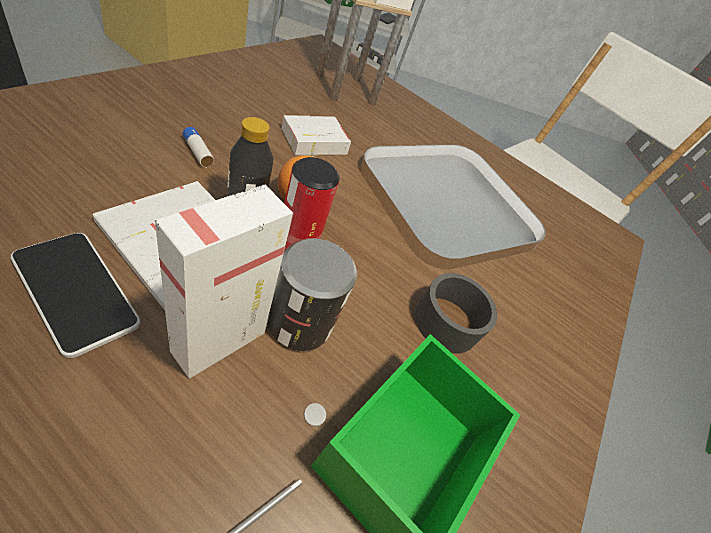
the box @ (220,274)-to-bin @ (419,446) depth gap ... 11.2 cm
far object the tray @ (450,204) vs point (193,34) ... point (193,34)
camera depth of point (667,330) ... 176.6 cm
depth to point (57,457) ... 31.4 cm
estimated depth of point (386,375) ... 44.7 cm
